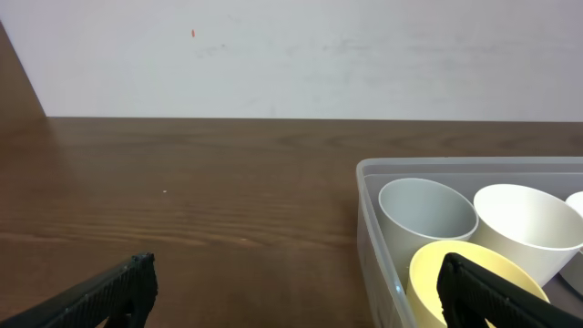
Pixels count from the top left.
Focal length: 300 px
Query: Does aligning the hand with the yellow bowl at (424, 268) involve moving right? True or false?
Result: True.
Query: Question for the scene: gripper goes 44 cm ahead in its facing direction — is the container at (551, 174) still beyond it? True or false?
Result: False.
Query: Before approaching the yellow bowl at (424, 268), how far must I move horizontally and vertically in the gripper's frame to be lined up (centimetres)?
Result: Right by 9.0 cm and down by 8.0 cm.
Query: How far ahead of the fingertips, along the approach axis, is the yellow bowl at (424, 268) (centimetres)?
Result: 7.9 cm.
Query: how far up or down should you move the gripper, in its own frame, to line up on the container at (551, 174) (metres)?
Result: Down by 0.062 m.
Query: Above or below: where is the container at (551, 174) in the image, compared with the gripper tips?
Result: Above.
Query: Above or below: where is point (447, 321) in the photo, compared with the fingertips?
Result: Below.
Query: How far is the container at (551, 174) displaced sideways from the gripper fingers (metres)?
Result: Right by 0.252 m.
